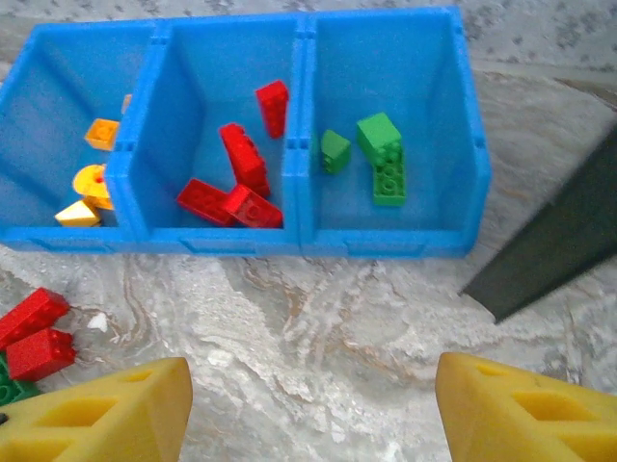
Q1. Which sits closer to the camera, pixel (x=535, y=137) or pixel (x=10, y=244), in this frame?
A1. pixel (x=10, y=244)

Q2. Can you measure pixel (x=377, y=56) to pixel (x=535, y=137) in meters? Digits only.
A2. 0.206

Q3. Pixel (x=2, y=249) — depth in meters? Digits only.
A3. 0.423

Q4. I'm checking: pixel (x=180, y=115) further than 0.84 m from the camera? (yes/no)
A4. no

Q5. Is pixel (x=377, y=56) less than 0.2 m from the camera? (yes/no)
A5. no

